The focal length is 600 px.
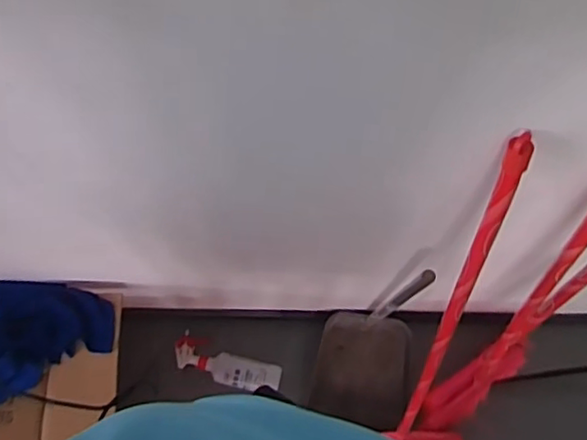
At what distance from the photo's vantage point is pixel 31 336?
3.652ft

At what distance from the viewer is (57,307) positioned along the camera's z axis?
3.692 ft

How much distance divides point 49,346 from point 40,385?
7.3 centimetres

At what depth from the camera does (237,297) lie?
1315mm

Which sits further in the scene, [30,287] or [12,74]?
[30,287]

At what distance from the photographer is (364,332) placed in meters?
1.481

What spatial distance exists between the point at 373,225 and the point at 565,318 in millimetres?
843

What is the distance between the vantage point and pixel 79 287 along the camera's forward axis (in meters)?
1.144

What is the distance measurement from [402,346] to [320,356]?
20.0cm

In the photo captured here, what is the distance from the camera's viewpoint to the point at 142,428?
315 millimetres

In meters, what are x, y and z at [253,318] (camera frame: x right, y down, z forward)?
(-0.100, 0.244, 1.489)

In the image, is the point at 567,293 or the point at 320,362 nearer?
the point at 567,293

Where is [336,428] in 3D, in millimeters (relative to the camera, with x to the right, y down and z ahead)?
(24, 117, 336)

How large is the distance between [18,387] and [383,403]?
84.5cm

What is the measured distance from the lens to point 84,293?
3.749 ft

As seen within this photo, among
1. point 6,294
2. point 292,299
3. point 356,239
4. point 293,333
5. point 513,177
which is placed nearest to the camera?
point 513,177

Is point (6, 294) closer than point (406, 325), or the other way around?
point (6, 294)

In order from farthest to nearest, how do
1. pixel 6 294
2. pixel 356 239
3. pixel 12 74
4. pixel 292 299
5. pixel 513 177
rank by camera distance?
pixel 292 299 → pixel 6 294 → pixel 356 239 → pixel 513 177 → pixel 12 74

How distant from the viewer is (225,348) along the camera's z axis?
1.473 metres

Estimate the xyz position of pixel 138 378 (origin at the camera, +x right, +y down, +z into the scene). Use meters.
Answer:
(-0.355, 0.364, 1.366)

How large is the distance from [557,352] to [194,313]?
2.866 feet

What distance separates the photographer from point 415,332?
141.1cm

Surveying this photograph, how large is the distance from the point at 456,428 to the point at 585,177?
0.899 metres
